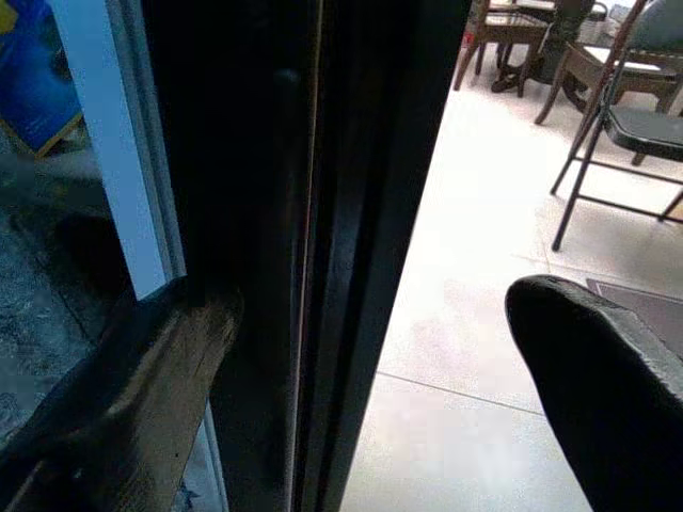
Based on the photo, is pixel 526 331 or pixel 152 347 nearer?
pixel 152 347

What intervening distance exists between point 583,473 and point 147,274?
0.373 feet

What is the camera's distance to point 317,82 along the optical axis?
0.284 ft

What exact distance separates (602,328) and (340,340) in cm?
8.8

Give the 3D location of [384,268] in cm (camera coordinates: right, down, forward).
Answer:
(1.2, 0.5, 12.1)

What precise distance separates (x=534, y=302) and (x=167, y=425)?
7.5cm

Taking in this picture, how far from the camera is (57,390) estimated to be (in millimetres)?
60

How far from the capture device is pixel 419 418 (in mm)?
883

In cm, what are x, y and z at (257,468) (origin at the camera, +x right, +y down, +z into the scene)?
(-3.6, 9.3, 18.2)

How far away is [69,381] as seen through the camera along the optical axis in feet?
0.200

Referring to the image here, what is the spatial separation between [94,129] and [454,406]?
0.941 m

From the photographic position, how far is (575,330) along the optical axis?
0.077m

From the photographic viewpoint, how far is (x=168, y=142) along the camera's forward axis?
90 millimetres

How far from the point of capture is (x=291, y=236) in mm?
103

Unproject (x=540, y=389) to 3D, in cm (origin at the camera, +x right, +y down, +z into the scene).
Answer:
(4.3, 3.0, 9.1)

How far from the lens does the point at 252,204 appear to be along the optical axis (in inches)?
3.81

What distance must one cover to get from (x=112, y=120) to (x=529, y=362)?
4.18 inches

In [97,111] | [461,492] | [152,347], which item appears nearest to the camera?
[152,347]

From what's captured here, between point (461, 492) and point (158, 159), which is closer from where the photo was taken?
point (158, 159)

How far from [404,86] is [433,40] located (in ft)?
0.034

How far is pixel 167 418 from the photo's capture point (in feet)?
0.216

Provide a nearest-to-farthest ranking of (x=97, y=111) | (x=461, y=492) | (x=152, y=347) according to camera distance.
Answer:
(x=152, y=347), (x=97, y=111), (x=461, y=492)

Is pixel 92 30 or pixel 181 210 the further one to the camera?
pixel 181 210
